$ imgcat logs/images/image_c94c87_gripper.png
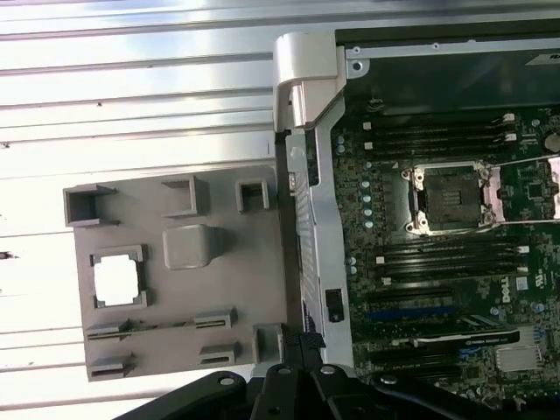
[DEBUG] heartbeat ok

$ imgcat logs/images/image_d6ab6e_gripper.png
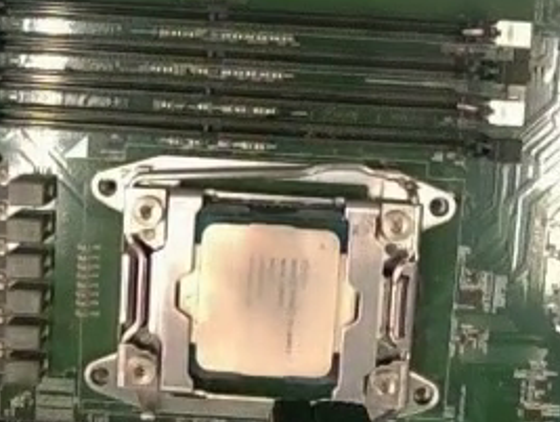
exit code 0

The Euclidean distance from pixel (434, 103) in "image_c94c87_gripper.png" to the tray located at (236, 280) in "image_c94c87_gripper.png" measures 0.270 m.
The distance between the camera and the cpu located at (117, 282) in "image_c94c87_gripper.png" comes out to 0.350 m.
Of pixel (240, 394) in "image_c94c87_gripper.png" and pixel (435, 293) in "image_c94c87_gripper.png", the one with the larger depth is pixel (435, 293) in "image_c94c87_gripper.png".
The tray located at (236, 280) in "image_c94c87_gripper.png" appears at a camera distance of 0.368 m.
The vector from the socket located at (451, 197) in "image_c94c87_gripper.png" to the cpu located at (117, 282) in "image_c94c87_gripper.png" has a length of 0.356 m.
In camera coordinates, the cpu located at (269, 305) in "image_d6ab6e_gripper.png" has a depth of 0.239 m.
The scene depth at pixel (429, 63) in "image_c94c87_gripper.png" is 0.232 m.
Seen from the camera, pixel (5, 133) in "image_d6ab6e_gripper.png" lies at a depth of 0.236 m.
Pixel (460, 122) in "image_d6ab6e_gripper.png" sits 0.234 m from the camera.
